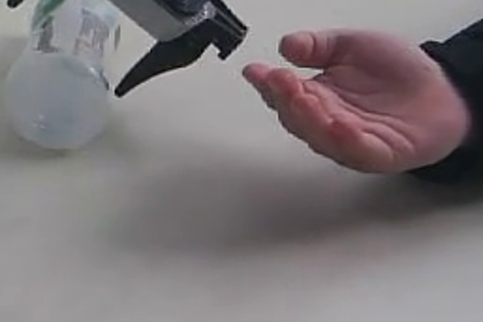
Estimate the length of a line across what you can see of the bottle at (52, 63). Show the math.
Physical span: about 5.4 cm
Edges: (15, 60), (107, 69)
Span in pixels = sqrt((107 - 15)^2 + (69 - 60)^2) = 92 px
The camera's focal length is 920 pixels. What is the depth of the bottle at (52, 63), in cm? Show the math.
Depth = focal length * physical span / span in pixels = 920 * 5.4 / 92 = 54.0 cm
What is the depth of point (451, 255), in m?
0.53
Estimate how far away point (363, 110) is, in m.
0.49
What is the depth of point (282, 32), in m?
0.77
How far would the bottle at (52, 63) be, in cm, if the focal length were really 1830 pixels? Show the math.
Depth = focal length * physical span / span in pixels = 1830 * 5.4 / 92 = 107.4 cm
